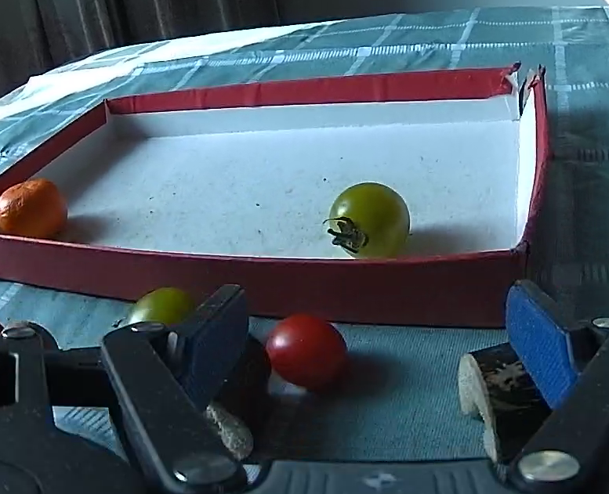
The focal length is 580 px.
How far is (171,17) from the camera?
1.129 m

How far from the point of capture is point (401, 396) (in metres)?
0.191

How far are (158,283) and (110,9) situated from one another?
1.012 meters

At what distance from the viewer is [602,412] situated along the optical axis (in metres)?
0.067

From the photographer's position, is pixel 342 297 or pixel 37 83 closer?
pixel 342 297

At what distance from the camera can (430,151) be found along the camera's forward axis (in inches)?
12.89

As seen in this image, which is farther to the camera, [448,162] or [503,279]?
[448,162]

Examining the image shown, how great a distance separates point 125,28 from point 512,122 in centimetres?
99.5

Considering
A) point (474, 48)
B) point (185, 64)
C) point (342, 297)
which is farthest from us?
point (185, 64)

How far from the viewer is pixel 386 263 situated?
0.197 metres

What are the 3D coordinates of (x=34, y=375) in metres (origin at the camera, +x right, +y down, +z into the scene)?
(-0.042, 0.021, 0.083)

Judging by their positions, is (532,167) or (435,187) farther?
(435,187)

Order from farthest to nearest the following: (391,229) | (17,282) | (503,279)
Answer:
(17,282), (391,229), (503,279)

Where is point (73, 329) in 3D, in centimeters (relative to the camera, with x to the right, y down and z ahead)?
(-10.8, 4.1, 25.8)

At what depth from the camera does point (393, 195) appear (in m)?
0.244

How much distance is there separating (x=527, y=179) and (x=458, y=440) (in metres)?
0.147

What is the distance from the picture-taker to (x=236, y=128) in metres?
0.403

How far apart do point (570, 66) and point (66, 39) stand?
0.894 meters

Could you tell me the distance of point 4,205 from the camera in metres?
0.307

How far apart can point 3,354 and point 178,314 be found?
115mm

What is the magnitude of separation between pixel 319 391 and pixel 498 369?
7.2cm

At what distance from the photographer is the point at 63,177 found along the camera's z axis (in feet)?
1.291

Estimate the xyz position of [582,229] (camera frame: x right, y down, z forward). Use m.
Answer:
(0.122, -0.005, 0.238)
